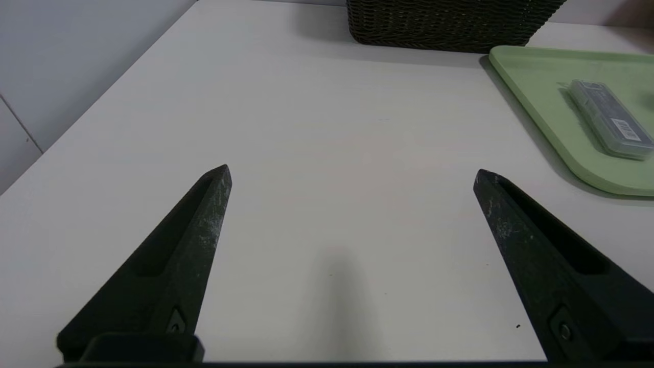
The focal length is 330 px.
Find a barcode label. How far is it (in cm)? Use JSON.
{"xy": [627, 132], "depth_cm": 29.0}
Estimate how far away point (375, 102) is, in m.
0.332
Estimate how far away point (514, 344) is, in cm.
17.0
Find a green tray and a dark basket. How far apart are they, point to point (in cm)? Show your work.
Green tray: pixel (537, 70), depth ≈ 40.2 cm
Dark basket: pixel (466, 26), depth ≈ 40.6 cm
Difference across the image ≈ 10.3 cm
Depth difference = 40.6 - 40.2 = 0.4 cm
Straight-line distance = √(difference across the image² + depth difference²) = √(10.3² + 0.4²) = 10.3 cm
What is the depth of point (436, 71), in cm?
39.0
